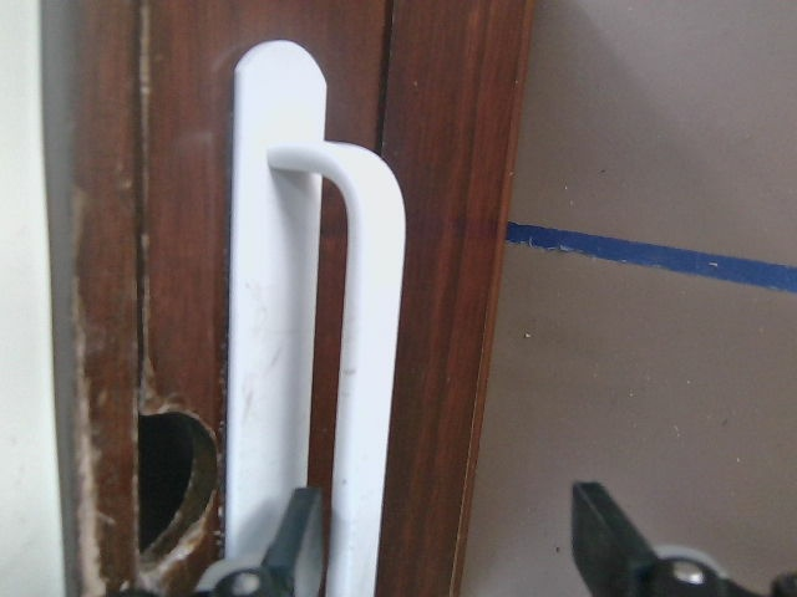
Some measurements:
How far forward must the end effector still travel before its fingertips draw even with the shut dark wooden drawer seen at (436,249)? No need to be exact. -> 3 in along the approach axis.
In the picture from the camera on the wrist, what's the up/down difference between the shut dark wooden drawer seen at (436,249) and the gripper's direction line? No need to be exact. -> Roughly 3 in up.
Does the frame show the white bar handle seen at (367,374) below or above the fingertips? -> In the frame, the white bar handle seen at (367,374) is above the fingertips.
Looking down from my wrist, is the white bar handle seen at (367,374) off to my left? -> Yes.
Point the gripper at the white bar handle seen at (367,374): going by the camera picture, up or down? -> Go up.
